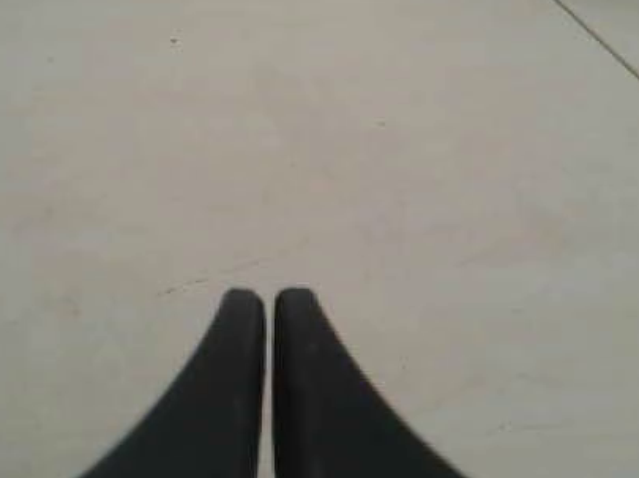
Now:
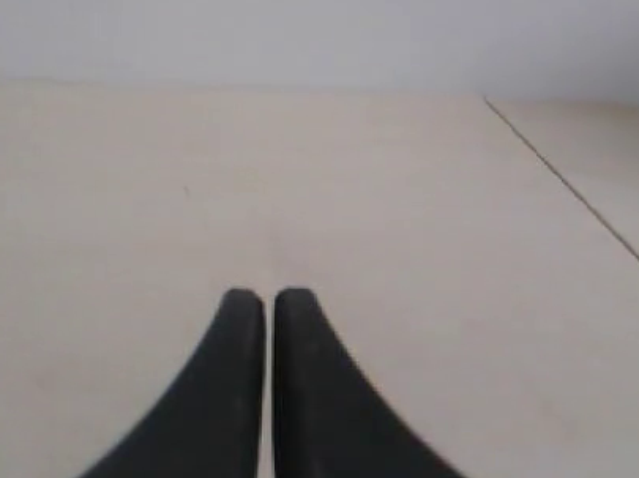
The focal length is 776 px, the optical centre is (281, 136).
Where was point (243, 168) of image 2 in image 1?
[235, 23]
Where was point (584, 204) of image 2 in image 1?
[592, 36]
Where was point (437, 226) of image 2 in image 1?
[440, 69]
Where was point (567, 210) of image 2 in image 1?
[574, 44]
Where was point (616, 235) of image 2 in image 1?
[625, 66]
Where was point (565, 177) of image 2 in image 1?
[572, 10]
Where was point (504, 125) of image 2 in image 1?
out of view
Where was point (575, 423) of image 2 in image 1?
[585, 251]
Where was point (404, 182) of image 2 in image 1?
[404, 27]
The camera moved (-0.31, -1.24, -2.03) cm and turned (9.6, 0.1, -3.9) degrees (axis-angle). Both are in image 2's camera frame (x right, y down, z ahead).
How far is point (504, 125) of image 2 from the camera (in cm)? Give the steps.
In image 1: out of view, so can't triangulate
Estimated depth: about 70.5 cm
